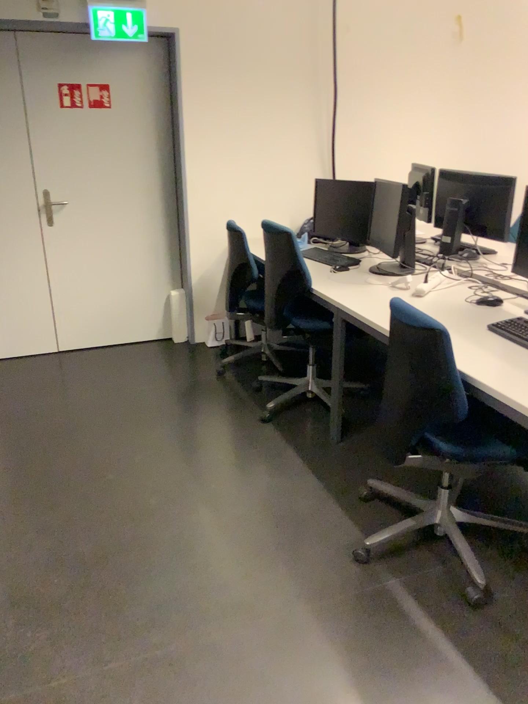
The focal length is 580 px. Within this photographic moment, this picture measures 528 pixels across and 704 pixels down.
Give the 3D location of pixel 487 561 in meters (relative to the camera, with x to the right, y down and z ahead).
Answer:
(0.81, 0.79, 2.12)

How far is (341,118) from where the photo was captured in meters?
4.07

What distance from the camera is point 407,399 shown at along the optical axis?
1893mm

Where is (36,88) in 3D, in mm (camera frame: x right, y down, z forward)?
(-1363, -1538, 3498)

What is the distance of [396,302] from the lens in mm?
1989

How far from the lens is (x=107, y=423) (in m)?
3.10

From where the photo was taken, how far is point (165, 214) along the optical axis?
4.04 m

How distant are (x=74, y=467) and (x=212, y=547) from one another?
87 cm

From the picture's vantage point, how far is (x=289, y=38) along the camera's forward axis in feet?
12.3

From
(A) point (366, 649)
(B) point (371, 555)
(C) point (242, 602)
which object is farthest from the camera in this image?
(B) point (371, 555)

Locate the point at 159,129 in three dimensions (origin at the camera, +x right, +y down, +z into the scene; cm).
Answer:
(-68, -142, 384)

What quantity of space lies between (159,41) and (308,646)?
3423 millimetres

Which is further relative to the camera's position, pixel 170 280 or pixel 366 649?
pixel 170 280

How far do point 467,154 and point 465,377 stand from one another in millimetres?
3167

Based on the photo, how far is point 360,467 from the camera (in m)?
2.69

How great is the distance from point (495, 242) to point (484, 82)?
1.73 meters

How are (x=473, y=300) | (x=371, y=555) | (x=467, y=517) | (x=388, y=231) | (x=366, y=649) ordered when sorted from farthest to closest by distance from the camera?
(x=388, y=231)
(x=473, y=300)
(x=467, y=517)
(x=371, y=555)
(x=366, y=649)

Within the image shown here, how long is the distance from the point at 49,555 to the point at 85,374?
170 cm

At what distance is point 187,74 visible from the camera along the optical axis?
3613 millimetres

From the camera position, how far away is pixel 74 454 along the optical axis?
2.81m

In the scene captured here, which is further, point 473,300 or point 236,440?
point 236,440

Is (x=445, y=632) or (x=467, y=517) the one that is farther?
(x=467, y=517)

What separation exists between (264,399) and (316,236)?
117cm
